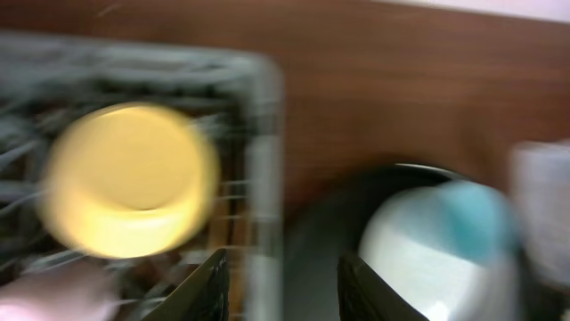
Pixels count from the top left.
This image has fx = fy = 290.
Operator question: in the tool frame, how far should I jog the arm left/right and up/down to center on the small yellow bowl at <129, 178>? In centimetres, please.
The sideways and vertical offset from the gripper's axis to the small yellow bowl at <129, 178> is 10.4 cm to the left and 2.3 cm down.
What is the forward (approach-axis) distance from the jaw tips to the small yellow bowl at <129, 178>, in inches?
In the gripper's forward direction, the gap from the tips to the small yellow bowl at <129, 178> measures 3.8 in.
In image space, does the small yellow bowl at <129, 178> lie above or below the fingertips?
In the image, the small yellow bowl at <129, 178> is above the fingertips.
